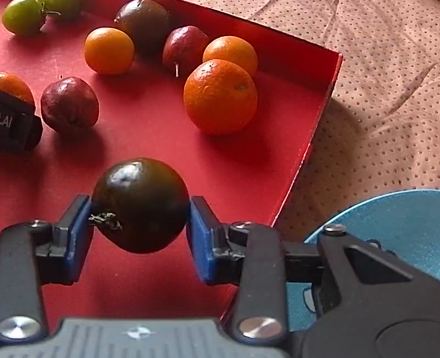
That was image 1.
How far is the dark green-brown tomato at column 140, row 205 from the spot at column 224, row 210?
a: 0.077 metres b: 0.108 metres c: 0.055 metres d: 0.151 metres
a
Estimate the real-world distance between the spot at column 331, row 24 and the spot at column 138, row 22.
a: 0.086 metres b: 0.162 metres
b
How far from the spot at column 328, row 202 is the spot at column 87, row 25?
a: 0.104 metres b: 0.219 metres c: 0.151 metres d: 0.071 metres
b
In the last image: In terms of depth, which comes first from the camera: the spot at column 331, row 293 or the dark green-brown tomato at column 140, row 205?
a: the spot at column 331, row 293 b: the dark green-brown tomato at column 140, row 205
a
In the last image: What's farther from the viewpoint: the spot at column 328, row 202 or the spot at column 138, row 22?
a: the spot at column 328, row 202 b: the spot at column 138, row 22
b
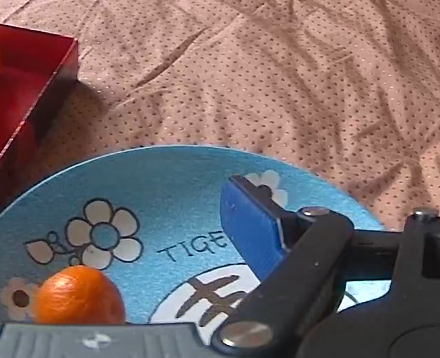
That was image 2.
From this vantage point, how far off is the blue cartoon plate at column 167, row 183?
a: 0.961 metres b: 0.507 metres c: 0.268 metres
c
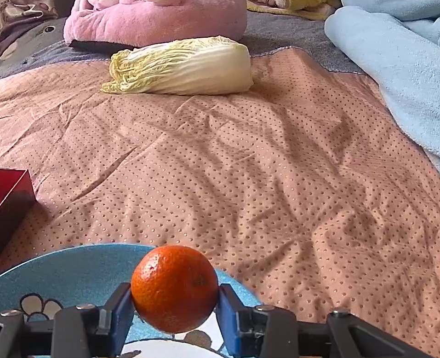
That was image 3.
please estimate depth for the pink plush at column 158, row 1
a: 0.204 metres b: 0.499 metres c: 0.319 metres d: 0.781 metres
b
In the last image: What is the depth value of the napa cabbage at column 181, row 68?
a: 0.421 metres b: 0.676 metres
a
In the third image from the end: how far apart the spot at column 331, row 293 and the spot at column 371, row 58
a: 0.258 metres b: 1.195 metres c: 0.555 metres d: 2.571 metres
a
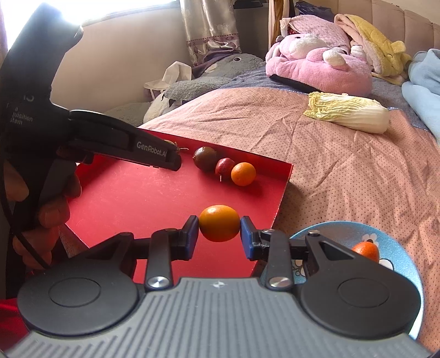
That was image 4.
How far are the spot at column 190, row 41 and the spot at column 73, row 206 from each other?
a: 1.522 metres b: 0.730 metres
a
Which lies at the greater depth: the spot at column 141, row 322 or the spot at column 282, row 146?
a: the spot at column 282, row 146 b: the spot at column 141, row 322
a
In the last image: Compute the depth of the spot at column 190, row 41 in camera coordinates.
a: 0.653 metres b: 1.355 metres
b
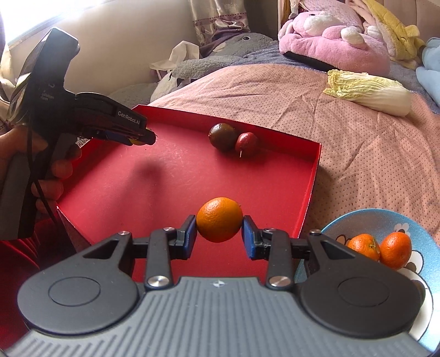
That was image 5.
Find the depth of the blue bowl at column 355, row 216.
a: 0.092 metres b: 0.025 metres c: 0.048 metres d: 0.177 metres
d
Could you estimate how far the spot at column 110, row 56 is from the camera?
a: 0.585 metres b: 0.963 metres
b
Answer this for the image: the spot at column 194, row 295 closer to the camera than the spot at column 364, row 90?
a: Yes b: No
a
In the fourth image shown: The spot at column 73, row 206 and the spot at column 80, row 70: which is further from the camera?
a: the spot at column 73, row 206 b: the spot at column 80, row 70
b
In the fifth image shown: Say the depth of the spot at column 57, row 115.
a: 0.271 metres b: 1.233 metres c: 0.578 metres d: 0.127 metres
d
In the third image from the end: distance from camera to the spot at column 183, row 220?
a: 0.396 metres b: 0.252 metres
b
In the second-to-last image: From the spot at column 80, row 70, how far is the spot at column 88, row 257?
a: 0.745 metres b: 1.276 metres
b
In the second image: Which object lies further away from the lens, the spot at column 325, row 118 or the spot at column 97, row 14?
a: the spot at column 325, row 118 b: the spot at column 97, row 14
b
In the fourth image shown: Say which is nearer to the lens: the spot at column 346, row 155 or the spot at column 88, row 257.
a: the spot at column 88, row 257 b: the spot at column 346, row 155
a
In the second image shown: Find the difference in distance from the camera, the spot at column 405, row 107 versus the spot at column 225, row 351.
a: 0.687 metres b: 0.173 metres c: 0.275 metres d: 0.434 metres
c
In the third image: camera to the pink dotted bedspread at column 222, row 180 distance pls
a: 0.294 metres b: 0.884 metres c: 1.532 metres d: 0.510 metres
a
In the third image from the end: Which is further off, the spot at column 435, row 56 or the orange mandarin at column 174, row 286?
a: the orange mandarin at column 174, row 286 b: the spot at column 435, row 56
b
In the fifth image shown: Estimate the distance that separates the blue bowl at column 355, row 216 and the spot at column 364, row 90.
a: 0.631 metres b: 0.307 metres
b
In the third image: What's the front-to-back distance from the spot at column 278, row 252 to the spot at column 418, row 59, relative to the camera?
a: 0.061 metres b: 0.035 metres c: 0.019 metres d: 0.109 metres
d
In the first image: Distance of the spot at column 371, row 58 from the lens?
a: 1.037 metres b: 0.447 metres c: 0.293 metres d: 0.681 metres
c
